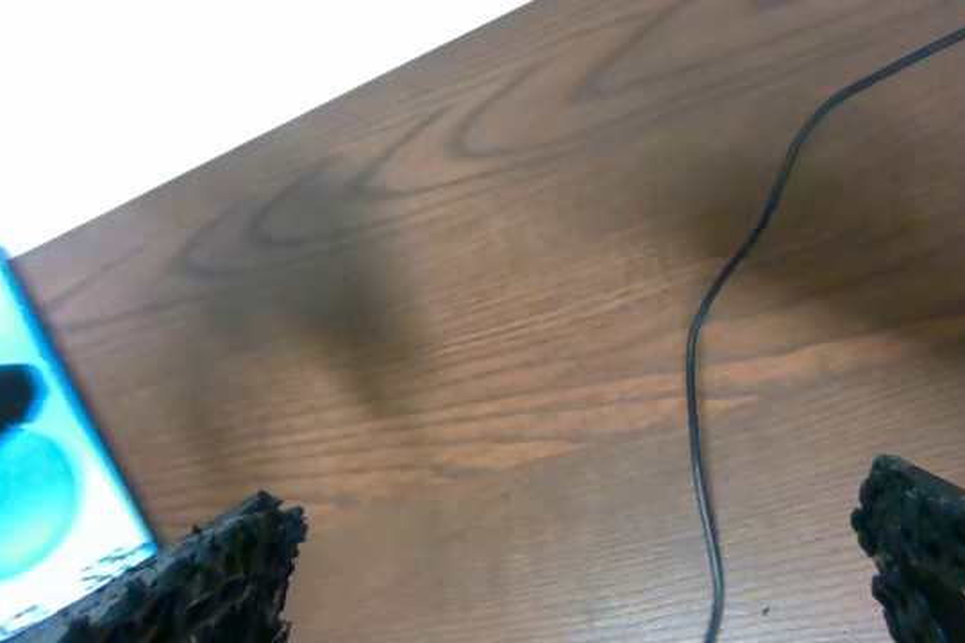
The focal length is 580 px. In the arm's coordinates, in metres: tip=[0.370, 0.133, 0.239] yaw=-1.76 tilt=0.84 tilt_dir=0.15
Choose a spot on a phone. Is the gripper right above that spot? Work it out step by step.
Phone: at (67, 527)
Spot straight below the gripper: (709, 533)
Offset right in the picture: about -0.209 m
Offset up in the picture: about -0.001 m
Picture right, in the arm's axes = (cos(yaw), sin(yaw)) = (cos(-1.76), sin(-1.76)) = (-0.188, -0.982)
Picture up, in the arm's axes = (-sin(yaw), cos(yaw)) = (0.982, -0.188)
Move = offset right * picture right + offset up * picture up = -0.209 * (-0.188, -0.982) + (-0.001) * (0.982, -0.188) = (0.038, 0.205) m
Goal = tip + move = (0.370, 0.133) + (0.038, 0.205) = (0.408, 0.338) m
Distance to move = sqrt(0.038^2 + 0.205^2) = 0.208 m
Lined up (within 0.02 m)? 0.208 >= 0.02, so no
